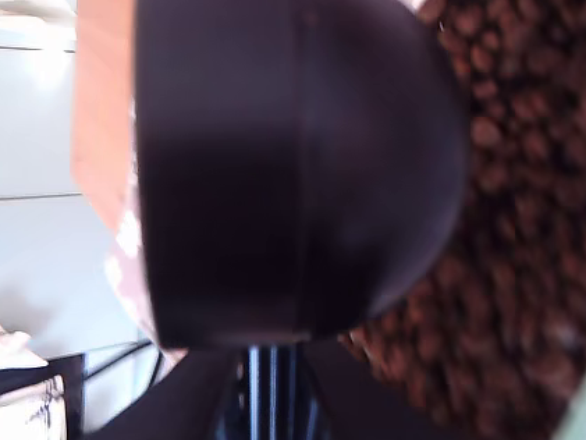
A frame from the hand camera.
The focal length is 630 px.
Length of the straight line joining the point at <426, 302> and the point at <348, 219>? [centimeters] Estimated: 13.7 centimeters.
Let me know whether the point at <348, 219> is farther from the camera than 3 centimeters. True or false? true
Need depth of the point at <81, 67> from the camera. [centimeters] Depth: 61.5 centimeters.
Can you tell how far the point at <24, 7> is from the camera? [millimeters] 1880 millimeters.
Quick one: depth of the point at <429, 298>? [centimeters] About 19.2 centimeters.
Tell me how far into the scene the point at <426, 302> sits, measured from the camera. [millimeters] 194 millimeters.
